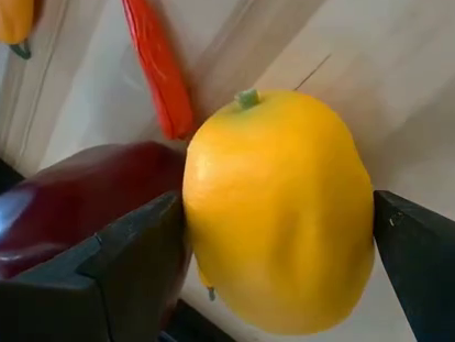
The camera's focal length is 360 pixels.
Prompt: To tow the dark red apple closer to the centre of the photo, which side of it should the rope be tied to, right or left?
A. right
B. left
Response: A

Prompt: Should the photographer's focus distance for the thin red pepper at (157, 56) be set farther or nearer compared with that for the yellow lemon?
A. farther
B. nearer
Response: A

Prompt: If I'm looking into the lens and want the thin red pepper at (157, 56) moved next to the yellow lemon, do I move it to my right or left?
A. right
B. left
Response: B

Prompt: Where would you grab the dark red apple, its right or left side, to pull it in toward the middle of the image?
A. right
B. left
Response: A

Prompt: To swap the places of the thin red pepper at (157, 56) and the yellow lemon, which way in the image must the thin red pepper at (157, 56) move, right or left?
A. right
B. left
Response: A

